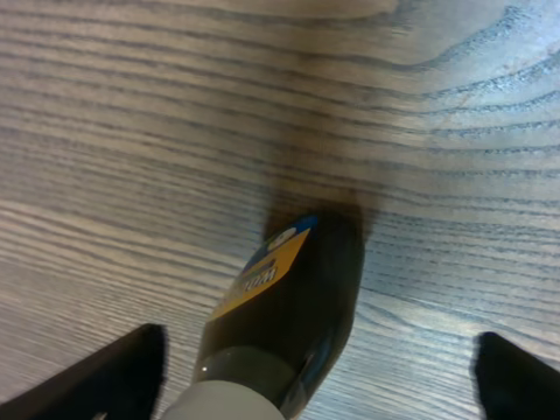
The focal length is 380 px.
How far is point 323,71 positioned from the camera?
0.470 feet

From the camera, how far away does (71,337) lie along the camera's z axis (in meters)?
0.25

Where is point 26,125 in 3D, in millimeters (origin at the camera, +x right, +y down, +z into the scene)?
(-121, -41, 195)

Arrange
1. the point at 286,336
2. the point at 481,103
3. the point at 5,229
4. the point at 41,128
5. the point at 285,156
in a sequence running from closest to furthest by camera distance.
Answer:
the point at 286,336 → the point at 481,103 → the point at 285,156 → the point at 41,128 → the point at 5,229

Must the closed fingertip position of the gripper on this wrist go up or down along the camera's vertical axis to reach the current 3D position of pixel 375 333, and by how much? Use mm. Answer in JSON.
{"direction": "down", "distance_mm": 26}

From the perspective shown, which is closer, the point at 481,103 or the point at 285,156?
the point at 481,103

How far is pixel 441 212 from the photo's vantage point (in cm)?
14.9

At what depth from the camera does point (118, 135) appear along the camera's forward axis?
0.18m

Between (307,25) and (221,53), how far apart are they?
36mm

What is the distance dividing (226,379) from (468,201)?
11.2 cm

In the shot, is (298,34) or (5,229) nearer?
(298,34)

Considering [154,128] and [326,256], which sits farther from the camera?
[154,128]

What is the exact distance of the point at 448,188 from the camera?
144mm

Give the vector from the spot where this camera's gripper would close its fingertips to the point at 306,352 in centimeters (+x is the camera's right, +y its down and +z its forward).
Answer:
(-0.2, 0.5, 0.8)

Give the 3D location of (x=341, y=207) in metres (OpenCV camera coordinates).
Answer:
(0.027, -0.001, 0.161)

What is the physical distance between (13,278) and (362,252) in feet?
0.69

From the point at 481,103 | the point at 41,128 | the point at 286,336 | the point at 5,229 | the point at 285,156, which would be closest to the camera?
the point at 286,336

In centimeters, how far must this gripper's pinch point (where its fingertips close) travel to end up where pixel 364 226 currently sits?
7.7

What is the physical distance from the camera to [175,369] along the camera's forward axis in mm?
230

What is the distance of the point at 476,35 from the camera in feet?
0.40

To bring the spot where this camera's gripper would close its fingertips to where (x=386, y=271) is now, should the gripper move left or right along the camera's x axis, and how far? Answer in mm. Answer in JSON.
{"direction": "right", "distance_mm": 39}

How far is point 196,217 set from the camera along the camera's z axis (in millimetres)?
185

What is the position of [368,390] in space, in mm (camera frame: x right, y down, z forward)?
(47, 95, 194)

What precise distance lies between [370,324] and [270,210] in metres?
0.07

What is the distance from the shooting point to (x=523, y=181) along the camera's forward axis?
0.443ft

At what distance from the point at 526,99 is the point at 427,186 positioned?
46 mm

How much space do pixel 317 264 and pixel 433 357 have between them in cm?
9.5
